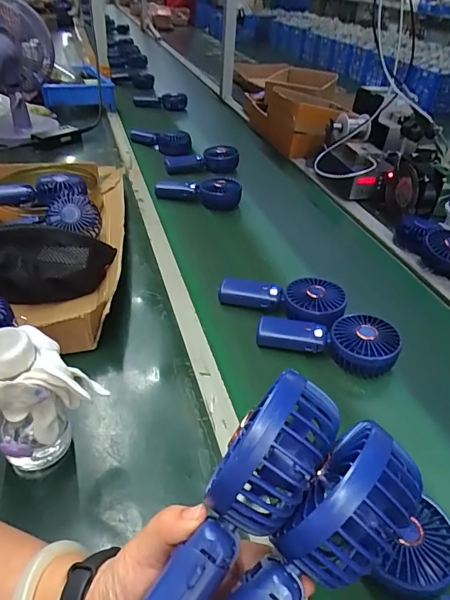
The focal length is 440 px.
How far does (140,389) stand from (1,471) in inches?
6.25

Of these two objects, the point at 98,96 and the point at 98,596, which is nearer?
the point at 98,596

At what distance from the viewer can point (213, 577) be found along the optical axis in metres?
0.22

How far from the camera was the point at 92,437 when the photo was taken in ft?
1.48

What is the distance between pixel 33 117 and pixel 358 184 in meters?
0.83

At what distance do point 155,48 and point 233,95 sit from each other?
0.68 meters

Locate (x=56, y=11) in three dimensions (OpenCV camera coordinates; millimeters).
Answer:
(-804, -1377, 2076)

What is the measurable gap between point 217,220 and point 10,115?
22.98 inches

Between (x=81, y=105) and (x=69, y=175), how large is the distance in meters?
0.55

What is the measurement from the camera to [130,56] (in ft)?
5.31

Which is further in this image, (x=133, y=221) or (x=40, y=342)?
(x=133, y=221)

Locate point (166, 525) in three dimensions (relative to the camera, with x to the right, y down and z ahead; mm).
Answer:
(-32, 123, 238)

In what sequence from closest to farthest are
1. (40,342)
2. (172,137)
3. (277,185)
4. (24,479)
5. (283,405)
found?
(283,405) → (40,342) → (24,479) → (277,185) → (172,137)

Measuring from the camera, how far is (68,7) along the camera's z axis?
2.07 m

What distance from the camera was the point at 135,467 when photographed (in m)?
0.44

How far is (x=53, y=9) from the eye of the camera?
210.4cm

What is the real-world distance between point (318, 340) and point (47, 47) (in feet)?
3.03

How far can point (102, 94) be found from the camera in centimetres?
119.2

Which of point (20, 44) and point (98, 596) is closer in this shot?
point (98, 596)

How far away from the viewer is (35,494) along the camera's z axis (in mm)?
413

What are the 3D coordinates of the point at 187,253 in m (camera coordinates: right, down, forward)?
(-0.080, -0.098, 0.915)

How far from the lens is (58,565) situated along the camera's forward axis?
0.28 meters

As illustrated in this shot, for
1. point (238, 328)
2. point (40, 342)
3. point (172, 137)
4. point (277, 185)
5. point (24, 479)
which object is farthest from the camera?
point (172, 137)
